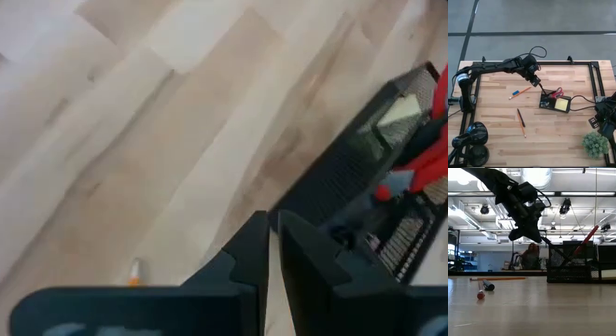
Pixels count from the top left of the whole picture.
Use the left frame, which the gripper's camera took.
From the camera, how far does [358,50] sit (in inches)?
12.21

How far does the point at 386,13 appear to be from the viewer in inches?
13.12

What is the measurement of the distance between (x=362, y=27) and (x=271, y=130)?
0.562 feet

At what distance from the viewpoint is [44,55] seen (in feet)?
0.699

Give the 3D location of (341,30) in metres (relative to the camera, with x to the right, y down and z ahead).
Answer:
(0.123, -0.143, 0.306)

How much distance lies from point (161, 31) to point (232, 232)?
0.551ft

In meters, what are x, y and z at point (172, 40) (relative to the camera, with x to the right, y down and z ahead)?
(-0.041, -0.102, 0.245)

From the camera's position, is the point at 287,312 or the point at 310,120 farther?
the point at 310,120

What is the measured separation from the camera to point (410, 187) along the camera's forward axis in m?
0.193

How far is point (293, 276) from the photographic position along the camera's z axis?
0.082 meters

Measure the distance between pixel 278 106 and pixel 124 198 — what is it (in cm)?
14.9

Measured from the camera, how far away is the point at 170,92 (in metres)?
0.237

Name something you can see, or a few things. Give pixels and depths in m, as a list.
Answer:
- organizer (383, 200): 0.209 m

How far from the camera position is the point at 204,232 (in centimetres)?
22.9

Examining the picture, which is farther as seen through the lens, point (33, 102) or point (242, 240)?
point (33, 102)

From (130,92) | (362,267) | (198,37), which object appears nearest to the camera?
(362,267)

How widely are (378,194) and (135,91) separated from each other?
191mm

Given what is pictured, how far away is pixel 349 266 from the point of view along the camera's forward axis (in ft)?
0.208
